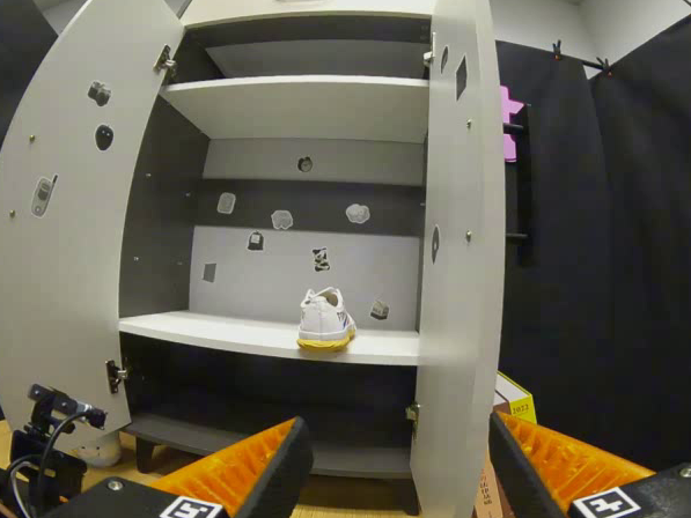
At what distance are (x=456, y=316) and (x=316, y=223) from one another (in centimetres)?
54.7

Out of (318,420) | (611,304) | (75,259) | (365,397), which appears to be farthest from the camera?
(611,304)

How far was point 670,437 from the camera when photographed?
52.4cm

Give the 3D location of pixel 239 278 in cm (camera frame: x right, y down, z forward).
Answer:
(-23.6, 4.9, 79.3)

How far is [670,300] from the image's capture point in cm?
64.0

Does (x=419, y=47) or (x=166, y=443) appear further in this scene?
(x=419, y=47)

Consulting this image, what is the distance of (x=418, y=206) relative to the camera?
77.5 cm

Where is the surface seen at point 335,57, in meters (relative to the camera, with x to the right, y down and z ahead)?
(-0.036, -0.488, 0.683)

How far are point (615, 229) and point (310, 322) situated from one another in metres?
0.92

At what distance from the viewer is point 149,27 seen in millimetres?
439

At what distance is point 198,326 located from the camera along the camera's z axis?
590 millimetres

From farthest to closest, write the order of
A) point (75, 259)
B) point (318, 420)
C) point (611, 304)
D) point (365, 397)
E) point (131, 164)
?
point (611, 304) > point (365, 397) > point (318, 420) > point (131, 164) > point (75, 259)

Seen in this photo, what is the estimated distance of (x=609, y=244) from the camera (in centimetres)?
84.7

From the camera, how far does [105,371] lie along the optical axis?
0.46 metres

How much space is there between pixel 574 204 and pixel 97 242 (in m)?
1.10

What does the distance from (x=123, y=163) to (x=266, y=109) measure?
29.8cm

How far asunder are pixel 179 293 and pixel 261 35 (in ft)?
2.07

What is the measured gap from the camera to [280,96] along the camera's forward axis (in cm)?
59.4

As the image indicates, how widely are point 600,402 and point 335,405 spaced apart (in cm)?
75.4

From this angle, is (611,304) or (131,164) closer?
(131,164)

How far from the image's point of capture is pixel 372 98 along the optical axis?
0.59 m

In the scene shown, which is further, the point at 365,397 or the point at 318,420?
the point at 365,397

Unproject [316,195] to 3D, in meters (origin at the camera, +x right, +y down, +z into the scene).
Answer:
(-0.065, -0.155, 0.793)
